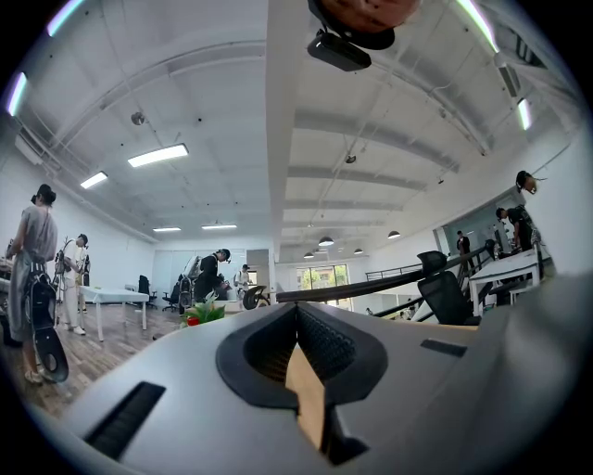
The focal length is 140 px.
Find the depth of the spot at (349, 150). That's 225.3 cm.
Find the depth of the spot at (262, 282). That's 563.3 cm.
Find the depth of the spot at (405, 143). That's 261.4 cm.
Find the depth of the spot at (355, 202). That's 548.4 cm.
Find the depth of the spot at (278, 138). That's 103.0 cm.
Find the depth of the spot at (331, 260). That's 690.8 cm.
